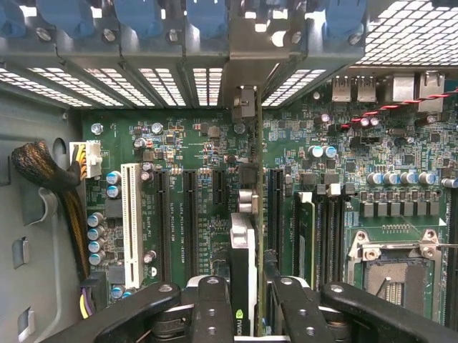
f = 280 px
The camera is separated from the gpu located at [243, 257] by 13 centimetres.
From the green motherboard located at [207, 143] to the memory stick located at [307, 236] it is 9 centimetres.
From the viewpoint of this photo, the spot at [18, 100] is 14 centimetres away.
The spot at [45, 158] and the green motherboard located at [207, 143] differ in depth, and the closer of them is the spot at [45, 158].
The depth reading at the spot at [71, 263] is 19 centimetres.
